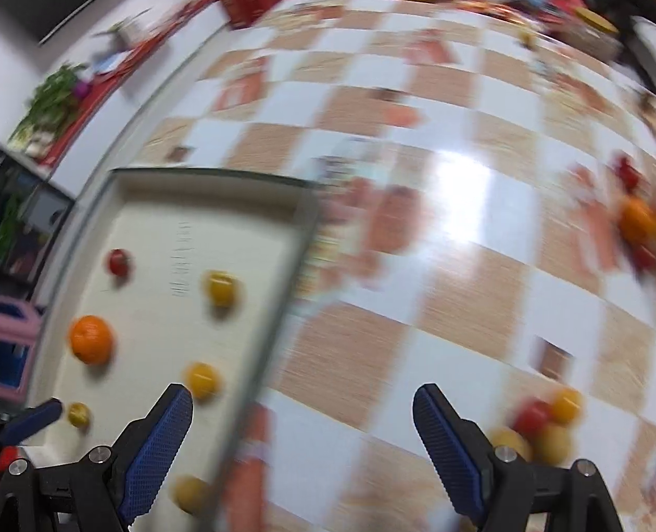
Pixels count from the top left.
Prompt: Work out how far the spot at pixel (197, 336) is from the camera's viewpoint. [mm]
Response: Around 195 millimeters

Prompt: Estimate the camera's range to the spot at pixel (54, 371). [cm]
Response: Around 20.3 centimeters

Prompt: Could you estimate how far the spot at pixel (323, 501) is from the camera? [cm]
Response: Around 14.6 centimeters

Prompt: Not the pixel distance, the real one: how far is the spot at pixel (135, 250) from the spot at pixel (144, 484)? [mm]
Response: Around 222 millimeters

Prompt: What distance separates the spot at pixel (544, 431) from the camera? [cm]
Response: Around 12.6 centimeters

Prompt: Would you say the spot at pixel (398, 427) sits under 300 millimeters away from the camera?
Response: Yes

